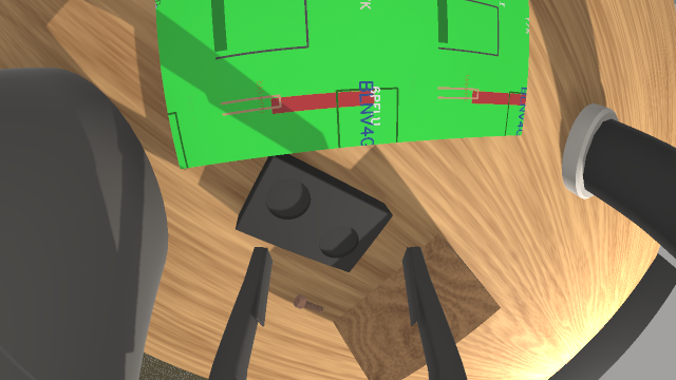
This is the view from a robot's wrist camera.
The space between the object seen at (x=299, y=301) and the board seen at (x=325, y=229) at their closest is 4.0cm.
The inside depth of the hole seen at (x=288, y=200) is 0.3cm.
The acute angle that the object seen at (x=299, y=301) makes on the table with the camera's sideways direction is 39 deg.
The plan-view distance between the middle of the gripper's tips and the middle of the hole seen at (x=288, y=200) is 2.8cm.
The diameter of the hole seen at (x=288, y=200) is 2.3cm.
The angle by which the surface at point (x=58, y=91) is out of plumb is 5 deg.
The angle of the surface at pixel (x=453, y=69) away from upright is 90 deg.
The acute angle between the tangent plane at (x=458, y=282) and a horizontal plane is 64 deg.
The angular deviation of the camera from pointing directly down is 28 deg.
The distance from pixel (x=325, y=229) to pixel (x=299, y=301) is 6.6cm.
